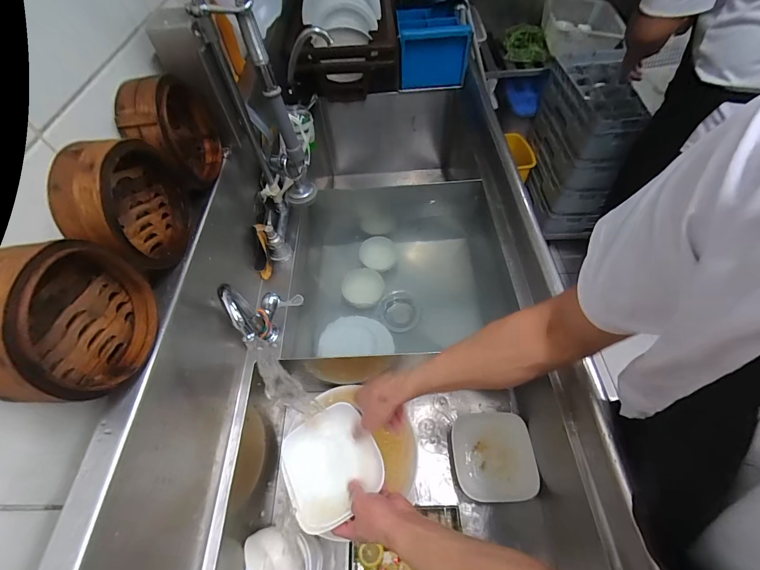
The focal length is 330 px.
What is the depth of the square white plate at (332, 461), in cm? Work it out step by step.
Edge pixels: (300, 424), (352, 515)
True size ≈ 17.1 cm
Size in pixels = √((352 − 300)² + (515 − 424)²) = 105 px
Distance from the camera = focal length × true size ÷ size in pixels = 330 × 17.1 ÷ 105 = 53.7 cm
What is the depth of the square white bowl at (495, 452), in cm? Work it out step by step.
Edge pixels: (495, 411), (495, 503)
True size ≈ 17.8 cm
Size in pixels = 503 − 411 = 92 px
Distance from the camera = focal length × true size ÷ size in pixels = 330 × 17.8 ÷ 92 = 63.8 cm
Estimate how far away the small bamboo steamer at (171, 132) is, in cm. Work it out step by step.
Edge pixels: (118, 87), (223, 159)
True size ≈ 18.1 cm
Size in pixels = √((223 − 118)² + (159 − 87)²) = 127 px
Distance from the camera = focal length × true size ÷ size in pixels = 330 × 18.1 ÷ 127 = 47.0 cm
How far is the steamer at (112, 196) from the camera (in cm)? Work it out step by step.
Edge pixels: (48, 203), (192, 204)
True size ≈ 17.1 cm
Size in pixels = √((192 − 48)² + (204 − 203)²) = 144 px
Distance from the camera = focal length × true size ÷ size in pixels = 330 × 17.1 ÷ 144 = 39.2 cm
